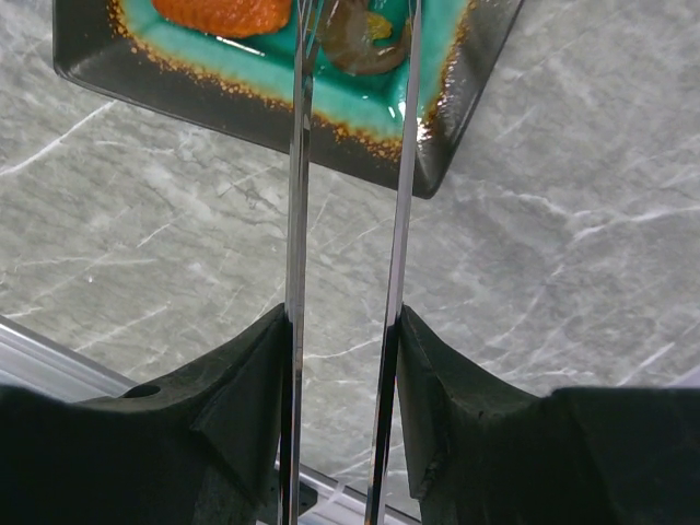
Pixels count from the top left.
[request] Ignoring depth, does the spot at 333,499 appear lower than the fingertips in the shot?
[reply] yes
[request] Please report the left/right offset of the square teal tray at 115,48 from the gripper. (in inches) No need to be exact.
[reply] 5 to the left
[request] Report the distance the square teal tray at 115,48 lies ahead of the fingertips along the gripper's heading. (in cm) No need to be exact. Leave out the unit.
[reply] 13
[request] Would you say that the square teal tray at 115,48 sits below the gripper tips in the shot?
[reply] no
